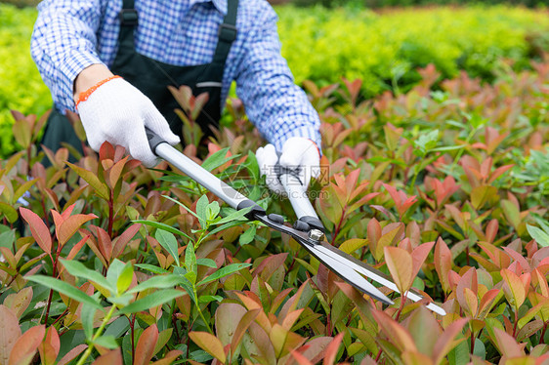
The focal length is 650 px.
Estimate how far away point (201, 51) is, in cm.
151.8
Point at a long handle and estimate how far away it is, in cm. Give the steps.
Position in the image: (195, 172)
Edges: (147, 136), (245, 204)
Apparent size = √((245 − 147)² + (204 − 136)²) = 119 px
True size ≈ 17.7 cm
Distance = focal length × true size ÷ apparent size = 650 × 17.7 ÷ 119 = 96.7 cm
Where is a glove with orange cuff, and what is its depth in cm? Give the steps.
Position in the image: (122, 118)
Edges: (81, 93), (175, 143)
Apparent size = √((175 − 81)² + (143 − 93)²) = 106 px
True size ≈ 17.8 cm
Distance = focal length × true size ÷ apparent size = 650 × 17.8 ÷ 106 = 109.2 cm
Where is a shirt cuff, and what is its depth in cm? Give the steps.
Position in the image: (75, 69)
Edges: (63, 110), (84, 51)
Apparent size = √((84 − 63)² + (110 − 51)²) = 63 px
True size ≈ 11.2 cm
Distance = focal length × true size ÷ apparent size = 650 × 11.2 ÷ 63 = 115.6 cm
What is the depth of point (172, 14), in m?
1.47
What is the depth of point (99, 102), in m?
1.09
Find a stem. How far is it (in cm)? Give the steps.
Position in the image: (54, 276)
Edges: (46, 325), (59, 242)
Apparent size = √((59 − 46)² + (325 − 242)²) = 84 px
True size ≈ 11.0 cm
Distance = focal length × true size ÷ apparent size = 650 × 11.0 ÷ 84 = 85.1 cm
